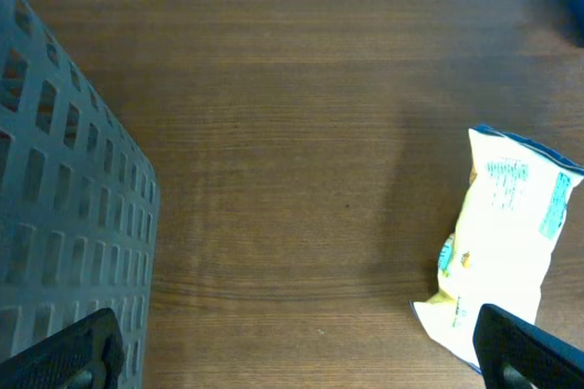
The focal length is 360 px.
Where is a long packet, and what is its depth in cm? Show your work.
Location: (496, 250)
Edges: (454, 352), (533, 141)
Size in pixels = √((533 - 454)² + (352 - 141)²) = 225 px
Real size ≈ 20.4 cm
Depth = focal length · real size / size in pixels = 360 · 20.4 / 225 = 32.6 cm
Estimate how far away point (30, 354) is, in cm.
6.8
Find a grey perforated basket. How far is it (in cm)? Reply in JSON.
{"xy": [51, 189], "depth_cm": 18.2}
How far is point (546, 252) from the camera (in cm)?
31.5
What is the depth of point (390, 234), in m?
0.373
